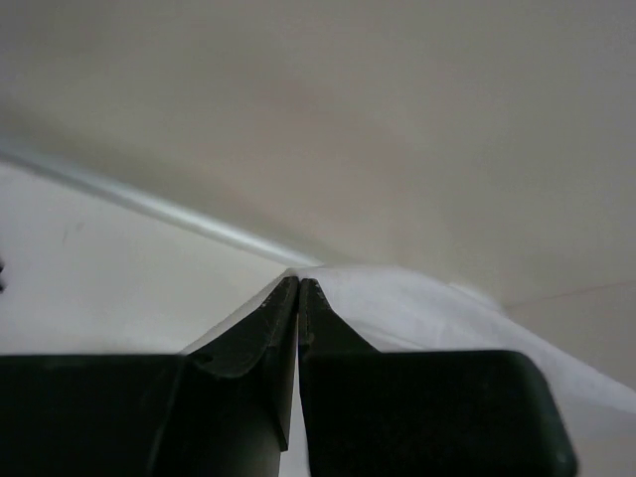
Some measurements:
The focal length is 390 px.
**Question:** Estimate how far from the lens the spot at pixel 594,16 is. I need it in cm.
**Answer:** 28.7 centimeters

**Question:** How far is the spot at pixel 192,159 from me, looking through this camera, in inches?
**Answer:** 17.7 inches

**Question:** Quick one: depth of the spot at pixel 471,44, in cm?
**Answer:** 30.7 centimeters

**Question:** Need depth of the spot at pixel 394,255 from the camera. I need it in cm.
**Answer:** 65.6 centimeters

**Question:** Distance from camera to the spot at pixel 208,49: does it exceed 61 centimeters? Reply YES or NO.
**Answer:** NO

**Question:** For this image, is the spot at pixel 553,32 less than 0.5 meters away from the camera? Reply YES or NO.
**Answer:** YES

